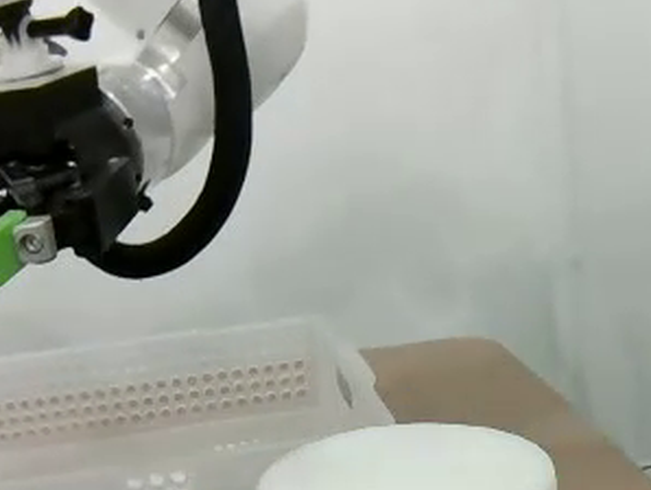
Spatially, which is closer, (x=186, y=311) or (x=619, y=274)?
(x=186, y=311)

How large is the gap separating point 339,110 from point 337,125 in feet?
0.092

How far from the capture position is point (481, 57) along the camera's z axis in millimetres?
1454

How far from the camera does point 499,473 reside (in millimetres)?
124

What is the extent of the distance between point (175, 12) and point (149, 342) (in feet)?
0.795

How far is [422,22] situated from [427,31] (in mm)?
18

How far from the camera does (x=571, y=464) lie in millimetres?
475

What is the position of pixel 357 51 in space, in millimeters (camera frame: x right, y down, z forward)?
(53, -348, 1403)

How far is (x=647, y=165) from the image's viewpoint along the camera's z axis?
156.4 centimetres

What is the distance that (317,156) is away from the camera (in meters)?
1.431

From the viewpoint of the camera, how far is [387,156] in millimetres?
1459

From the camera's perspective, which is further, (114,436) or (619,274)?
(619,274)

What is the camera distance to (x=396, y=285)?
1521 mm

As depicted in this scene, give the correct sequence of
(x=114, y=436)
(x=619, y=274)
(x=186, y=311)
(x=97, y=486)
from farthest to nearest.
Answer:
1. (x=619, y=274)
2. (x=186, y=311)
3. (x=114, y=436)
4. (x=97, y=486)

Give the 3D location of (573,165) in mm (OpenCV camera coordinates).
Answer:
(490, -168, 1536)

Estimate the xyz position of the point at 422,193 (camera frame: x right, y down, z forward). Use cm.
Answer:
(18.1, -9.8, 149.2)

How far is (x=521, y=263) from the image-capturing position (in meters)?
1.567

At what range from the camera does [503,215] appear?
1536mm

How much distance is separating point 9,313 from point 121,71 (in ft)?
2.880

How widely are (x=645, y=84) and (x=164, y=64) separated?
1307 millimetres

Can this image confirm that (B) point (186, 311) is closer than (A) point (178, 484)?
No

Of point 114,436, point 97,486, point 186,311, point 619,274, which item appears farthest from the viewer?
point 619,274

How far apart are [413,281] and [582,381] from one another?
1.537 feet
